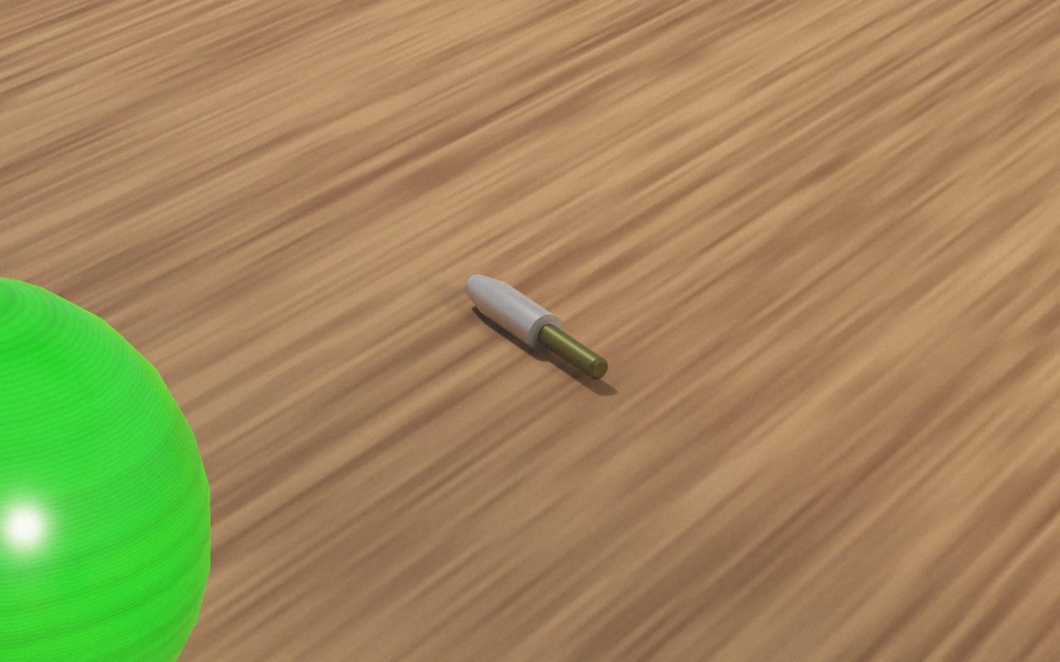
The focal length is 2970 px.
the point at (22, 555) / the plug seen at (531, 323) distance ... 0.183 meters
camera-to-plug seen at (531, 323) distance ... 0.521 meters
the point at (296, 594) depth (from camera) ... 0.439 meters
estimated depth of the point at (22, 555) ... 0.351 meters
the point at (320, 81) rearward offset from the point at (110, 554) ... 0.303 meters
further back: the point at (500, 294) or the point at (42, 614) ... the point at (500, 294)
the point at (881, 193) camera distance ... 0.604 meters
the point at (320, 81) distance from the point at (110, 554) ... 0.314 meters
